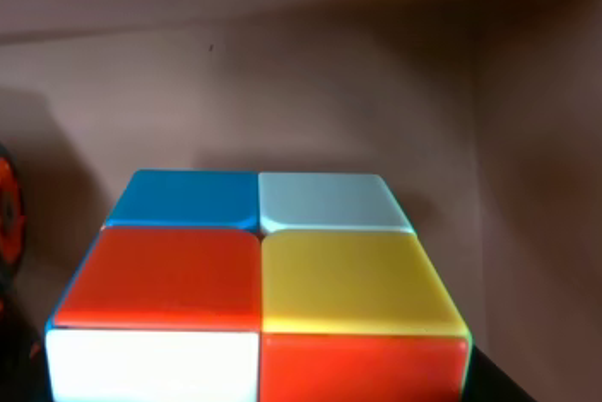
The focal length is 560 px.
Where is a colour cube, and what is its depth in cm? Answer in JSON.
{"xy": [257, 327], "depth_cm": 7.2}
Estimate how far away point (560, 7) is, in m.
0.120
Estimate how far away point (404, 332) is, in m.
0.071
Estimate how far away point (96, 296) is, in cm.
7.5
